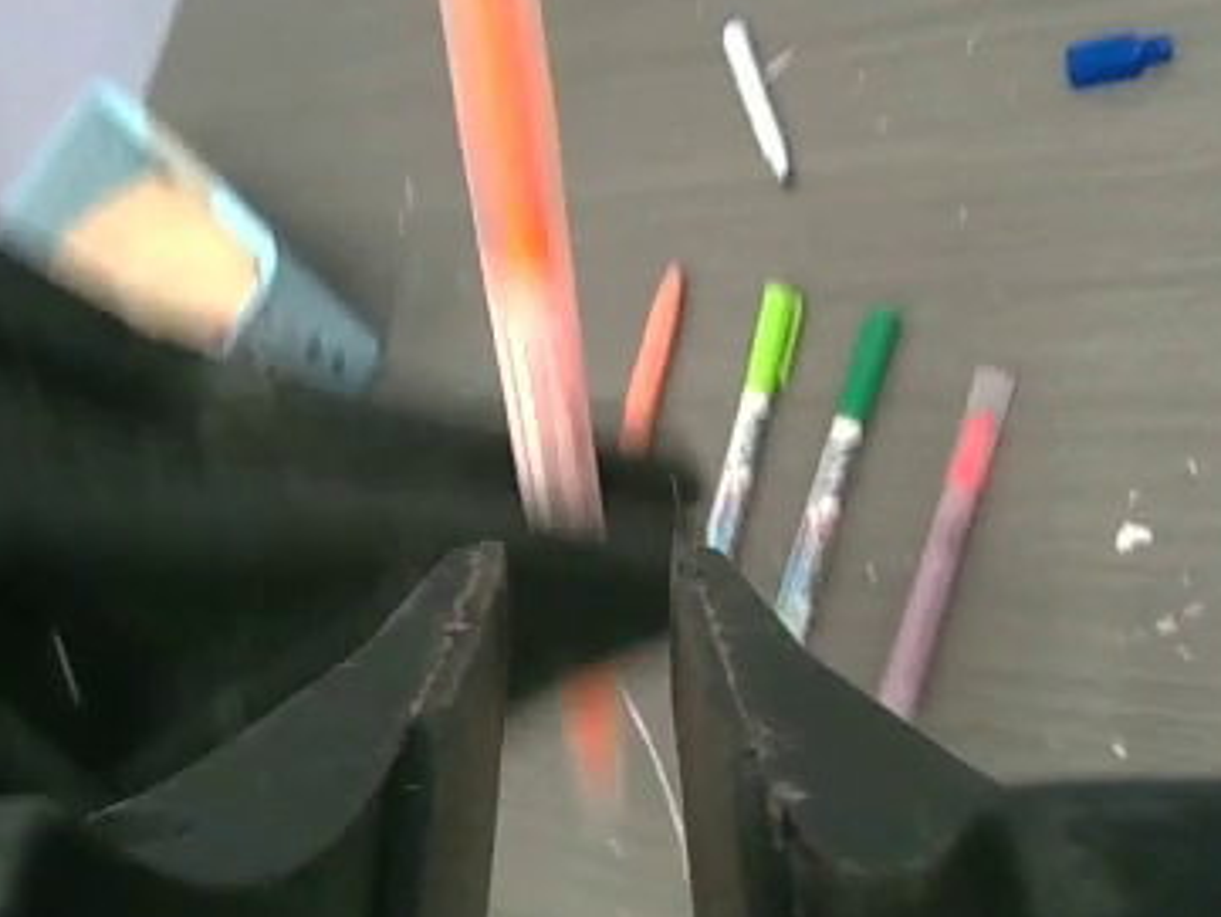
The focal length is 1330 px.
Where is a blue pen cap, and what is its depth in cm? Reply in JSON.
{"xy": [1114, 55], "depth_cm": 44.5}
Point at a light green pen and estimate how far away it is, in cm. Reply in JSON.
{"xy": [776, 333], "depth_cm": 48.0}
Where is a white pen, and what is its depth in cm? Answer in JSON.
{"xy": [739, 52], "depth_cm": 54.2}
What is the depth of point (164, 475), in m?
0.152
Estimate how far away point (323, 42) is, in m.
0.712
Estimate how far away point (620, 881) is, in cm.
44.8
